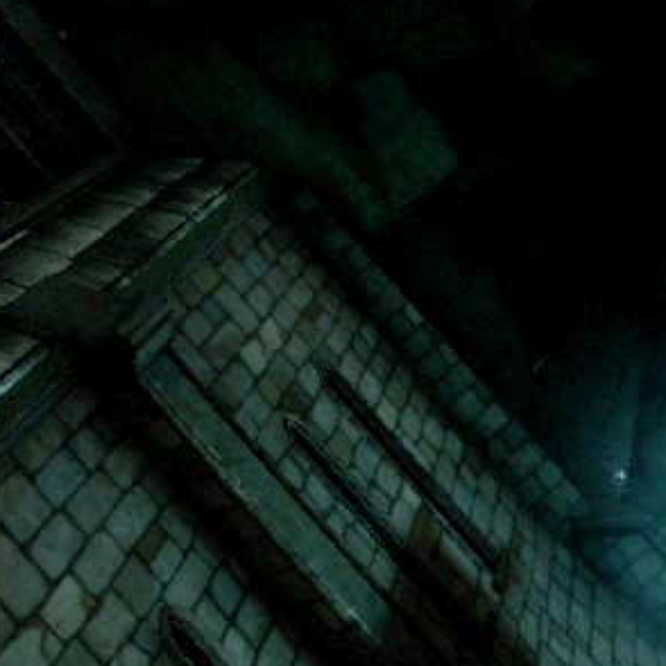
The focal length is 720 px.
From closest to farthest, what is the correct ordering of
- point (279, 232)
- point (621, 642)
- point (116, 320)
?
point (116, 320)
point (279, 232)
point (621, 642)

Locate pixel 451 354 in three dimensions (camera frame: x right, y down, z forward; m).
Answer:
(1.42, 0.19, 9.92)

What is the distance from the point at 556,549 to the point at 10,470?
7240 millimetres

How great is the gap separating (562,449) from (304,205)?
734cm

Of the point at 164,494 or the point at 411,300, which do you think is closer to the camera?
the point at 164,494

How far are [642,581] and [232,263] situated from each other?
6.69 meters

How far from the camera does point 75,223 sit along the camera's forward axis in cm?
727

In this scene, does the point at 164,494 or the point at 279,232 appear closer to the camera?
the point at 164,494

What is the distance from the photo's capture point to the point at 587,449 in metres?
14.4

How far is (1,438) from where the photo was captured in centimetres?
525

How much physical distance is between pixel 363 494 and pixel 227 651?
242cm

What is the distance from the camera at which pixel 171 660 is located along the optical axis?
19.0 feet

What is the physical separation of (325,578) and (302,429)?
1756mm

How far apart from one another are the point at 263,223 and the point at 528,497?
4.84 meters

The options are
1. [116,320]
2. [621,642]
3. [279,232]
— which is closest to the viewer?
[116,320]

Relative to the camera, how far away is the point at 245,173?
8.74 metres

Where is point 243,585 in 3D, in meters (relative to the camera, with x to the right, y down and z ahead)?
(-0.83, 2.10, 6.55)

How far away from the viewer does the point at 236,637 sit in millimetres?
6295

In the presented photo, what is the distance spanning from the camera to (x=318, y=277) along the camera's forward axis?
9.25m

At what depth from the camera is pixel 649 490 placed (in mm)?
17465

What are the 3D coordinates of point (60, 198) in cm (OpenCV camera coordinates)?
(-301, -148, 746)

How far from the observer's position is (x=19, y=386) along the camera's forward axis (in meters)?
5.44

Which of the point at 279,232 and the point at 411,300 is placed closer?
the point at 279,232
